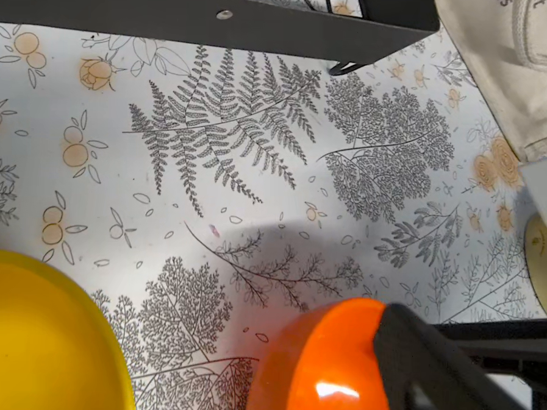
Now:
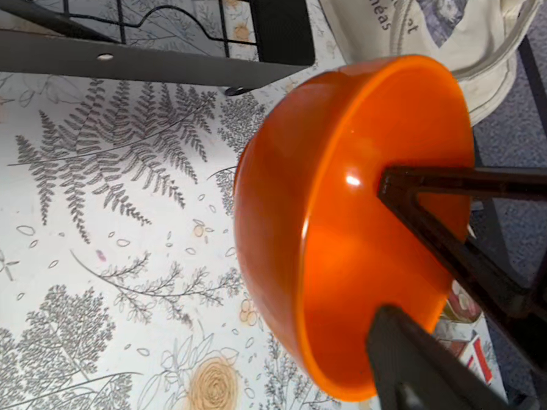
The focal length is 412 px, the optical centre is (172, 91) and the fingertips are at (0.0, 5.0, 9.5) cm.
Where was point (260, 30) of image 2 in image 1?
[367, 2]
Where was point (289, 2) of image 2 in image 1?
out of view
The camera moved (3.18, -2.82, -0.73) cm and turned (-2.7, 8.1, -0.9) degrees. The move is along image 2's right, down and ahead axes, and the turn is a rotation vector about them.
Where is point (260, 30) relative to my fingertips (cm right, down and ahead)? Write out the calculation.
Same point in image 1: (367, 2)
Lens distortion: small
With the camera's turn undone = (367, 2) rotated by (2.7, -8.1, 0.9) degrees = (303, -11)
Parallax in x = 303 - 260 = 43 px
Pixels from centre = 303 - 172 = 131 px
Depth = (focal length × move right - pixels from centre × move ahead) / parallax = (412 × 3.18 - 131 × (-0.73)) / 43 = (1310.16 - (-95.63)) / 43 = 1405.79 / 43 = 32.7 cm
Right of the camera ≈ 7.0 cm
Down from the camera ≈ -4.5 cm
From the fingertips = (right, down, depth) - fingertips = (7.0, -4.5, 32.7) - (0.0, 5.0, 9.5) = (7.0, -9.5, 23.2) cm
Would closing now pinch that exact spot? no
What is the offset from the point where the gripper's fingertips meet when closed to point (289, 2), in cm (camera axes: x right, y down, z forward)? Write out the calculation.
Same point in image 1: out of view, so can't triangulate
Depth ≈ 30.1 cm
Right of the camera ≈ 8.5 cm
Down from the camera ≈ -6.1 cm
From the fingertips = (right, down, depth) - fingertips = (8.5, -6.1, 30.1) - (0.0, 5.0, 9.5) = (8.5, -11.1, 20.6) cm
Would closing now pinch that exact spot? no
